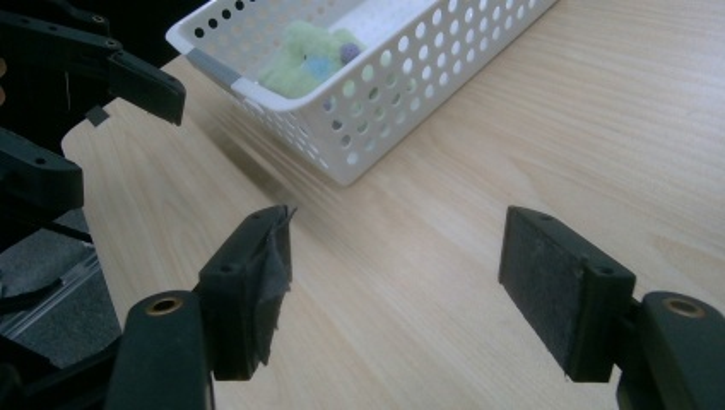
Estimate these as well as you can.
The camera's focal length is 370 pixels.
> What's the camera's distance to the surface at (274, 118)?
26.3 centimeters
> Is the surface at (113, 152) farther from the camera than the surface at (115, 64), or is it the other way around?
The surface at (113, 152)
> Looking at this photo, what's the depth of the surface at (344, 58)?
27.7 centimeters
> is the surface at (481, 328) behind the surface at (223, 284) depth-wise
Yes
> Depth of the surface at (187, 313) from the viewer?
6.2 centimeters
